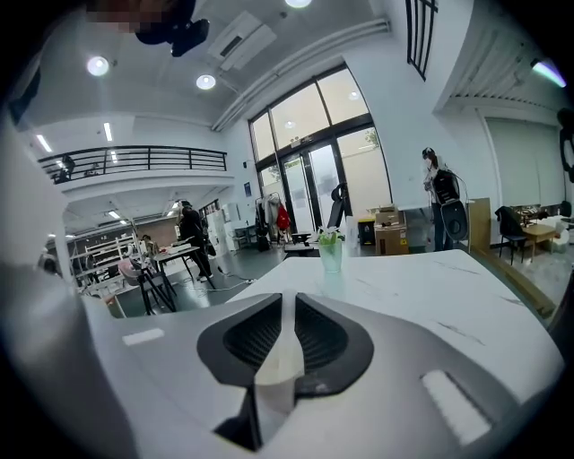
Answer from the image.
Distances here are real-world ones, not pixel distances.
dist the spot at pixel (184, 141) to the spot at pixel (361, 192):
5343mm.
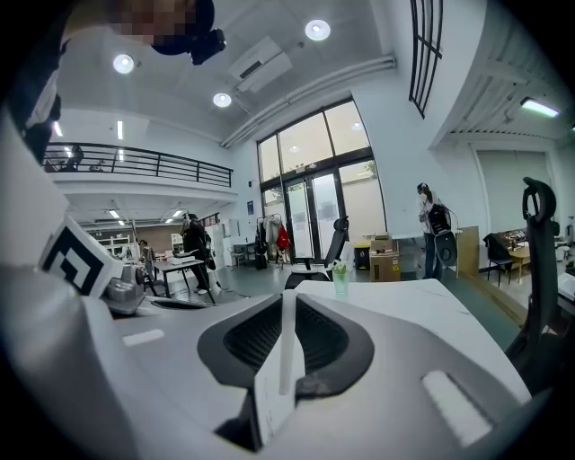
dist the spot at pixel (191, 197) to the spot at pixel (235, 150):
2484mm.
